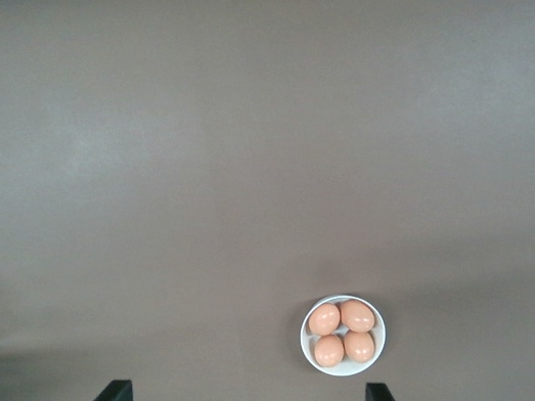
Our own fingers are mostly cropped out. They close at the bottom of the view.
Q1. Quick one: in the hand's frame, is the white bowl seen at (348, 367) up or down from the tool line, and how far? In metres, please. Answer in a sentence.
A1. For the arm to point straight at the white bowl seen at (348, 367), its up/down shift in gripper coordinates is 0.157 m down.

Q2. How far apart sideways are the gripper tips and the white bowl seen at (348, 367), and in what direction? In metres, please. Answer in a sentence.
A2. Taken left-right from the claw, the white bowl seen at (348, 367) is located 0.113 m right.

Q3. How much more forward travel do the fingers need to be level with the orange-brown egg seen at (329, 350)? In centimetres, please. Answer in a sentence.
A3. Projected onto the approach axis, the distance from the fingertips to the orange-brown egg seen at (329, 350) comes to 37.0 cm.

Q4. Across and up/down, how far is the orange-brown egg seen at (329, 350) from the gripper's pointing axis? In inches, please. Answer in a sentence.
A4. The alignment correction needed for the orange-brown egg seen at (329, 350) in gripper coordinates is 3.4 in right and 5.0 in down.

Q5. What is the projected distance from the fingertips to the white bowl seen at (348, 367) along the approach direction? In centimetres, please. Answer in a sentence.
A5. Projected onto the approach axis, the distance from the fingertips to the white bowl seen at (348, 367) comes to 38.1 cm.

